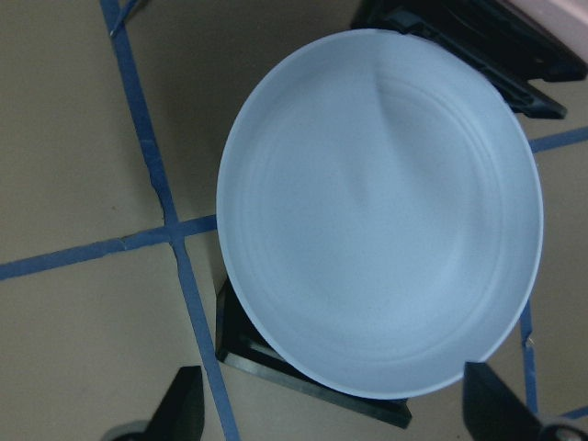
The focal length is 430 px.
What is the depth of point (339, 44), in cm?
22.7
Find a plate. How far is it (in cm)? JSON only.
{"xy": [380, 207], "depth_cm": 26.1}
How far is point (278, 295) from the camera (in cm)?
24.9
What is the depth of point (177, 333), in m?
0.268
